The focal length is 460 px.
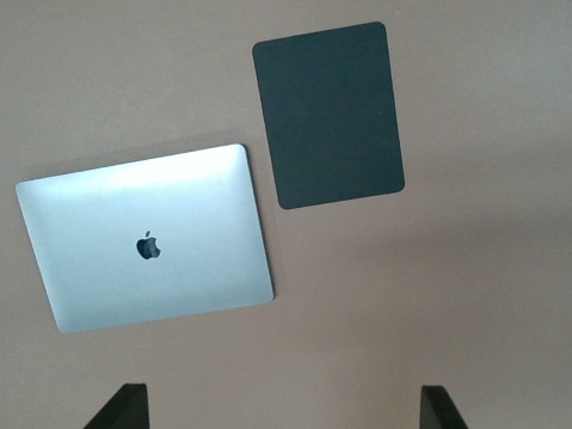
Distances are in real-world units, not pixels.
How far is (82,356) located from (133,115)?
34.5cm

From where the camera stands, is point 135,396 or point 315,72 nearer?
point 135,396

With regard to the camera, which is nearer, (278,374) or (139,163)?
(139,163)

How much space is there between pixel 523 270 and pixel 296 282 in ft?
1.004

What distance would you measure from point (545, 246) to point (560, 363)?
17.4cm

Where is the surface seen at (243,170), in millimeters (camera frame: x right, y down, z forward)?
(-54, -56, 596)

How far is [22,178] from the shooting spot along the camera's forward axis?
2.048 ft

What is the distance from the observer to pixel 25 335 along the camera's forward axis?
66.1 cm

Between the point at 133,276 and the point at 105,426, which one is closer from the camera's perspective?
the point at 105,426

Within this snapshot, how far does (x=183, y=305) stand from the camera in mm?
635

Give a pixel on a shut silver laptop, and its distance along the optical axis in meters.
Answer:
(148, 237), 0.621 meters

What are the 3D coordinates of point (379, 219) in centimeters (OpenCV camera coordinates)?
(12.2, 0.6, 60.1)

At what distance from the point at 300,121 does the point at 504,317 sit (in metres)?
0.382

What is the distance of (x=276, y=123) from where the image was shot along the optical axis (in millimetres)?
590

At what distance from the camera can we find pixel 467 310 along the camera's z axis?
614 mm

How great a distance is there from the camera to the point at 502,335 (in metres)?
0.616

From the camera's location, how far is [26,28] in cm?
59.2

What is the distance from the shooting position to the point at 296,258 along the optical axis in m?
0.618
